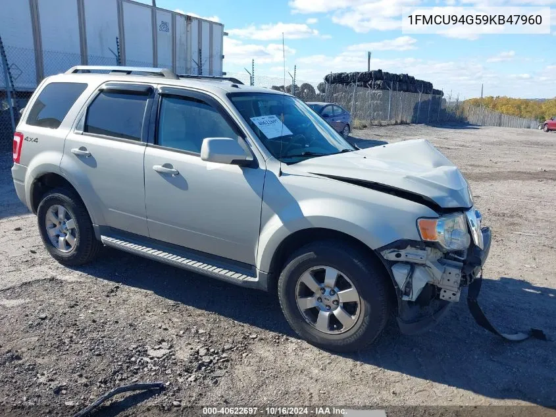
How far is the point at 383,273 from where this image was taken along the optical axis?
11.1 ft

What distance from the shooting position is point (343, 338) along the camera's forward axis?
352 centimetres

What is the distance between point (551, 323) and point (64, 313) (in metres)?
4.17

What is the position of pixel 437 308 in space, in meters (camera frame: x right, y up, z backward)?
(1.15, -0.72, -3.47)

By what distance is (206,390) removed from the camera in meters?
3.14

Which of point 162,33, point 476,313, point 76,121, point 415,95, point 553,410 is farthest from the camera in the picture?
point 415,95

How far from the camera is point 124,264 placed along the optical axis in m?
5.21

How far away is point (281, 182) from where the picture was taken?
3623 millimetres

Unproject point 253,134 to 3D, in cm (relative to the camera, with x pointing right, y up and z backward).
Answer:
(-19, 59, -385)

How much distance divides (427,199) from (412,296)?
657 mm

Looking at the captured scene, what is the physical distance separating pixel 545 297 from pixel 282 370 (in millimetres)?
2901

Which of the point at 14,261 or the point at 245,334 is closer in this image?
the point at 245,334

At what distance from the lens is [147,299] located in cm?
442

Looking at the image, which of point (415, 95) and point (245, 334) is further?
point (415, 95)

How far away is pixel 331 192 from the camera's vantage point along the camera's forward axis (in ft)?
11.4

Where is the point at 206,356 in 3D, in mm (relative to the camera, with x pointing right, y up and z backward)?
(-516, -1076, -3514)

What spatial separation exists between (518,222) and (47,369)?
6831mm

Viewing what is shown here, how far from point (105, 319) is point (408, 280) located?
2457mm

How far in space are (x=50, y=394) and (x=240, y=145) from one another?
84.3 inches

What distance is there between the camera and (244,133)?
12.7 ft

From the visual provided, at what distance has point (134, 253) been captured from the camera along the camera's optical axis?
4.48m

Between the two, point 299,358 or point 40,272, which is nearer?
point 299,358

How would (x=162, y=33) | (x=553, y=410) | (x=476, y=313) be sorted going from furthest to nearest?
(x=162, y=33), (x=476, y=313), (x=553, y=410)
